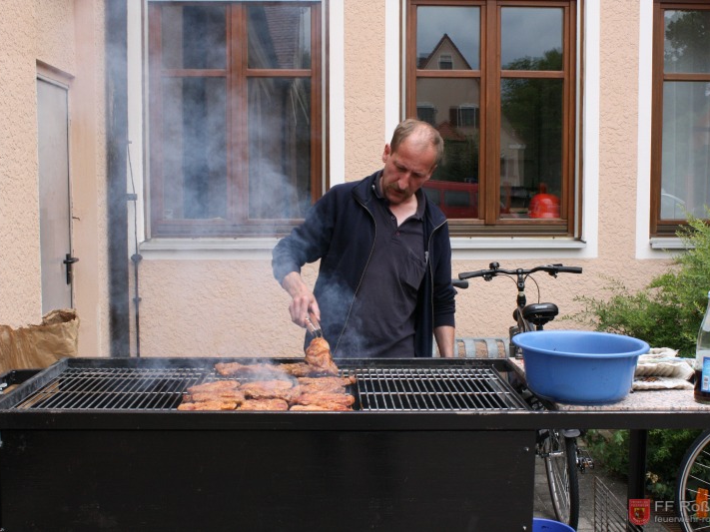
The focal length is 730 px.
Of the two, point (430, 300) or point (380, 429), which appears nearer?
point (380, 429)

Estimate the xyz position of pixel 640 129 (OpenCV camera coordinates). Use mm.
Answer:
(2299, -1101, 5848)

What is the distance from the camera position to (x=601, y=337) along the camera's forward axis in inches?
104

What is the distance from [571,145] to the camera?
236 inches

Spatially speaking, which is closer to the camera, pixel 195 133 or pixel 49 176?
pixel 49 176

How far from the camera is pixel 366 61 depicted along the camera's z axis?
5727 mm

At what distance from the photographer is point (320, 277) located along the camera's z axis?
3626mm

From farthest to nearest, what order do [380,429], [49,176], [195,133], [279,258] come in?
1. [195,133]
2. [49,176]
3. [279,258]
4. [380,429]

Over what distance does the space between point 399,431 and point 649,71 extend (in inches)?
182

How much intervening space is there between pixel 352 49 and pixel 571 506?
12.1ft

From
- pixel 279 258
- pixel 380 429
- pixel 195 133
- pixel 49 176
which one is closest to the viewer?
pixel 380 429

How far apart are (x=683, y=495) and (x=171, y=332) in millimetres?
3880

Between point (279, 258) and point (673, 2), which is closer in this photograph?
point (279, 258)

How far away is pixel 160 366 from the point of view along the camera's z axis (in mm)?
3114

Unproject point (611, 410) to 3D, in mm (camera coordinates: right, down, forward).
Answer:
(832, 469, 2354)

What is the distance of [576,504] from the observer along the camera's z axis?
4.07 metres

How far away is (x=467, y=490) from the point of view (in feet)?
7.87

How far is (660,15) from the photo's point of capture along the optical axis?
5934mm

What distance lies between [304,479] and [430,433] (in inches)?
17.3

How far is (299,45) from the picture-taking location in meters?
5.88

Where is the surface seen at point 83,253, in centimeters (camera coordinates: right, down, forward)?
(-208, -10, 554)

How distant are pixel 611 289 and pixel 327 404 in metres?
3.76

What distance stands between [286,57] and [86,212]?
6.55 ft
